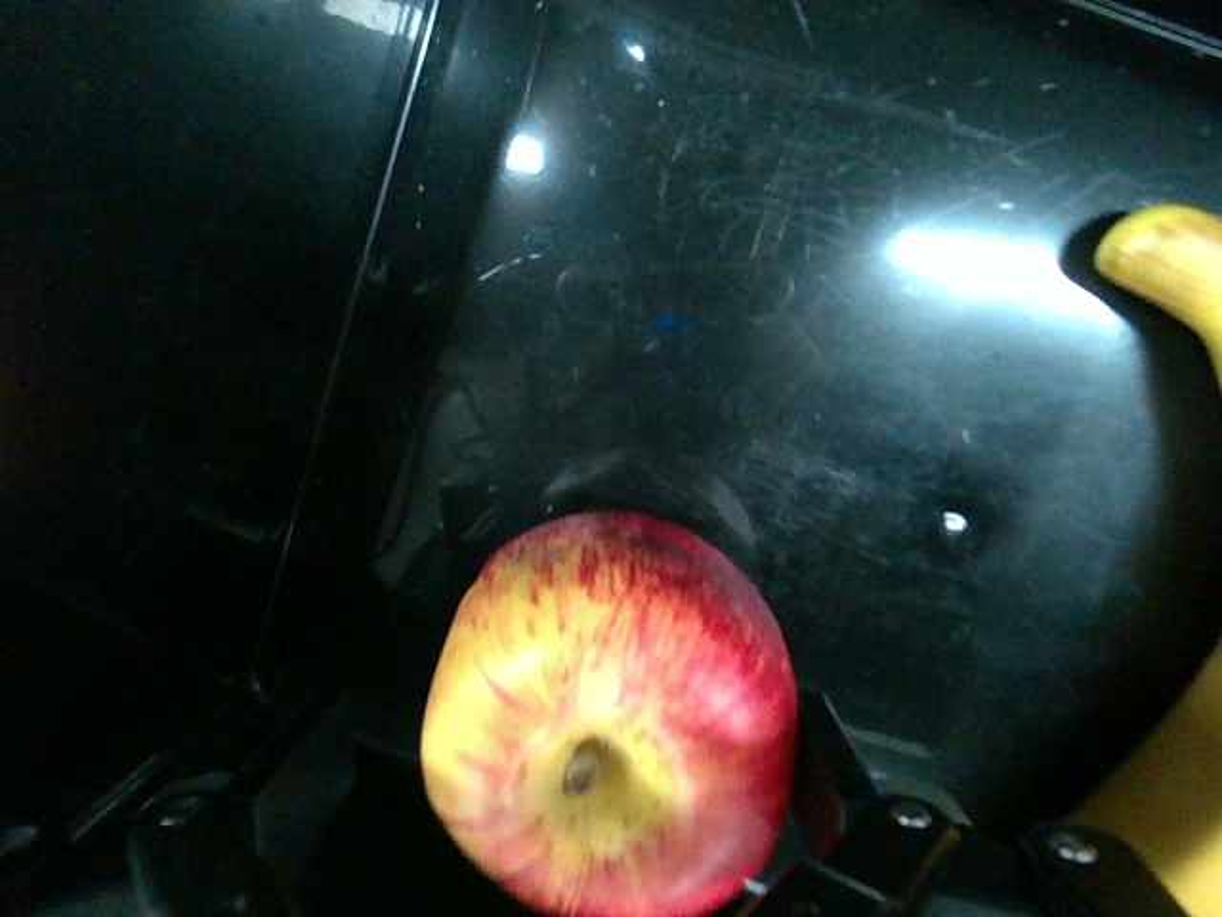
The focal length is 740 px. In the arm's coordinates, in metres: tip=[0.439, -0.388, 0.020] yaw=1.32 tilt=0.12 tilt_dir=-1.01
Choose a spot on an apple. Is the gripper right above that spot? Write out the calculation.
Apple: pixel (608, 736)
Going straight down, the gripper lands at: (570, 746)
Offset right in the image ≈ 0.013 m
Offset up in the image ≈ 0.026 m
Image right, in the arm's axes = (cos(yaw), sin(yaw)) = (cos(1.32), sin(1.32)) = (0.248, 0.969)
Image up, in the arm's axes = (-sin(yaw), cos(yaw)) = (-0.969, 0.248)
Move = offset right × image right + offset up × image up = 0.013 × (0.248, 0.969) + 0.026 × (-0.969, 0.248) = (-0.022, 0.019) m
Goal = tip + move = (0.439, -0.388) + (-0.022, 0.019) = (0.417, -0.369) m
Distance to move = √((-0.022)² + 0.019²) = 0.029 m
Lined up (within 0.02 m)? 0.029 ≥ 0.02, so no
